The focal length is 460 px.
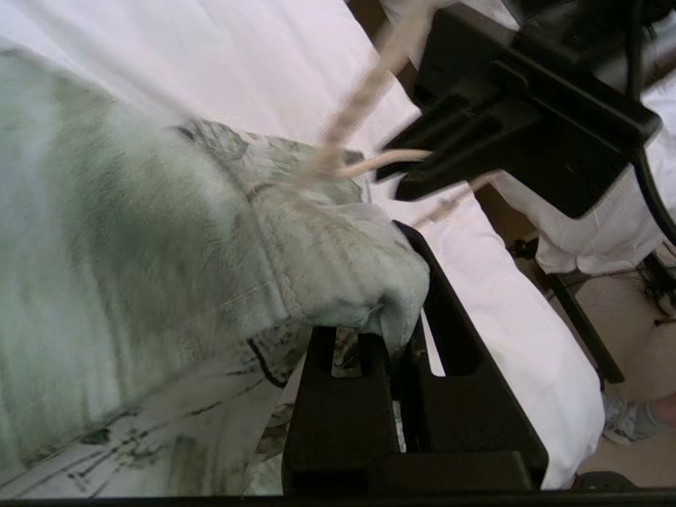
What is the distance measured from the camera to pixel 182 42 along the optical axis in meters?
0.437

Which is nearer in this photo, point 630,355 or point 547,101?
point 547,101

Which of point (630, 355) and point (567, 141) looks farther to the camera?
point (630, 355)

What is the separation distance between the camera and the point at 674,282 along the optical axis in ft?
5.266

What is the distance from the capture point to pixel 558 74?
0.185m

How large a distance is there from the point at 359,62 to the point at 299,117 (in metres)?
0.137

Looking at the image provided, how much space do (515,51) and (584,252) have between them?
0.891m

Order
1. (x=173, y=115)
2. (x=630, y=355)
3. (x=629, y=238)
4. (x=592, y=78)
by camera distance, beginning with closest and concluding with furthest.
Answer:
(x=592, y=78), (x=173, y=115), (x=629, y=238), (x=630, y=355)

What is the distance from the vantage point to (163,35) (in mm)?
426

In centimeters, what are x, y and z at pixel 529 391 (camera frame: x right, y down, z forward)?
(17.9, 12.9, 41.9)

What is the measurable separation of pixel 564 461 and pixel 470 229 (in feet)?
0.830

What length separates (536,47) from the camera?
0.187 metres

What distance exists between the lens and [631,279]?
65.58 inches

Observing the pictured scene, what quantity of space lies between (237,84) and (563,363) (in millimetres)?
433

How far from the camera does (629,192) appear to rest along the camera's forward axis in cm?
81.3

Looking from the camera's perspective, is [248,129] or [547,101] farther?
[248,129]

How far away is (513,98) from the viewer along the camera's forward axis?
0.191 meters

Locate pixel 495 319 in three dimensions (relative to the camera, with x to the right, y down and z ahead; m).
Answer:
(0.163, 0.069, 0.468)

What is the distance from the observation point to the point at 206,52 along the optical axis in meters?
0.445

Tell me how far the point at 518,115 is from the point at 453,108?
0.027 meters

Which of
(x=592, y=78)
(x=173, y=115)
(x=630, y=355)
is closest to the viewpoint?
(x=592, y=78)

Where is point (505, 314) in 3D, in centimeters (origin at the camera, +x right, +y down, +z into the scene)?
(17.8, 6.5, 48.0)

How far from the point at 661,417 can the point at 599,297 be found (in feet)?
1.878
